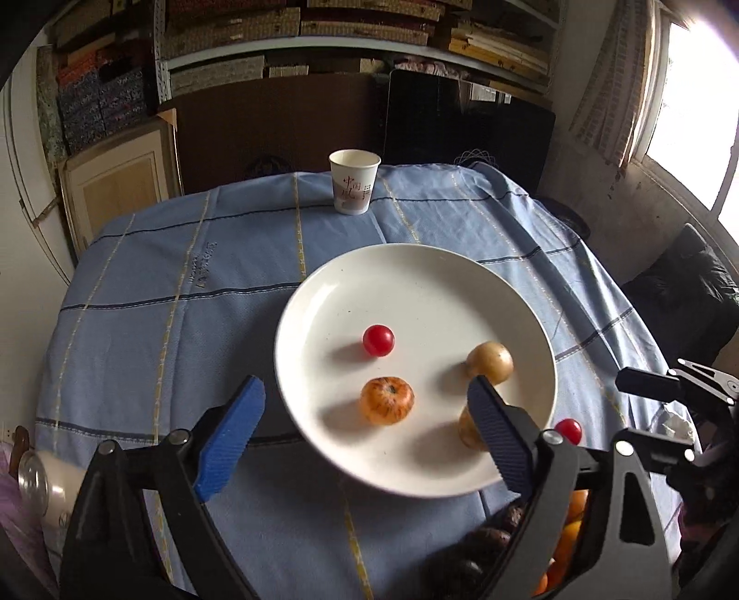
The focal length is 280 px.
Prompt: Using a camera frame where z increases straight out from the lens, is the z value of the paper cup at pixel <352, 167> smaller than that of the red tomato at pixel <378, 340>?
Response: No

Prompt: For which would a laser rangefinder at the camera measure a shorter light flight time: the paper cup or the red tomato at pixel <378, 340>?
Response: The red tomato

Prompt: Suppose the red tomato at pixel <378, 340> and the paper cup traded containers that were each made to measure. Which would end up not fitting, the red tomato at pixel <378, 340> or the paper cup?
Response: The paper cup

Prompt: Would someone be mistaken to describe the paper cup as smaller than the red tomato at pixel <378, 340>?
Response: Yes

